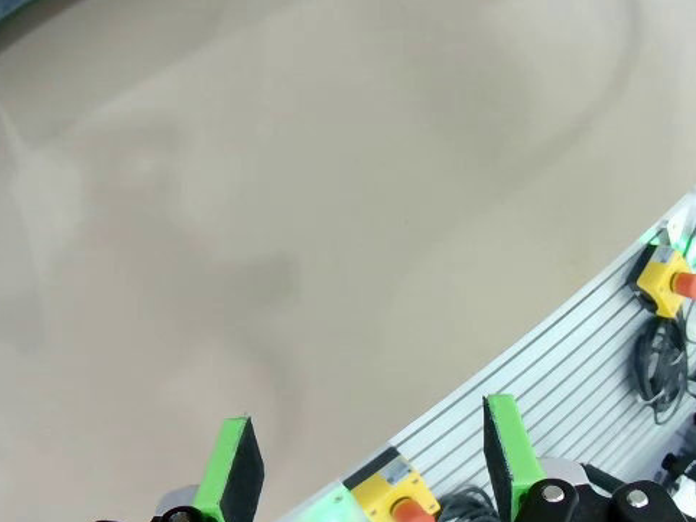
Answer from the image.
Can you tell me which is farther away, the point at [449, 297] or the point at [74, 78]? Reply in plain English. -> Comparing how far the point at [449, 297] and the point at [74, 78] are from the camera, the farther is the point at [449, 297].
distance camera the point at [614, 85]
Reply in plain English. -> From the lens, the point at [614, 85] is about 44.2 centimetres away.
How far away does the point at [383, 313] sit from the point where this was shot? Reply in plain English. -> The point at [383, 313] lies at roughly 38.8 centimetres from the camera.
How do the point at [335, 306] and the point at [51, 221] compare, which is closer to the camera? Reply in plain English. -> Between the point at [335, 306] and the point at [51, 221], the lens is nearest to the point at [51, 221].
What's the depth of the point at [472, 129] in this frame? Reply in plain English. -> In camera coordinates, the point at [472, 129] has a depth of 39.0 centimetres.
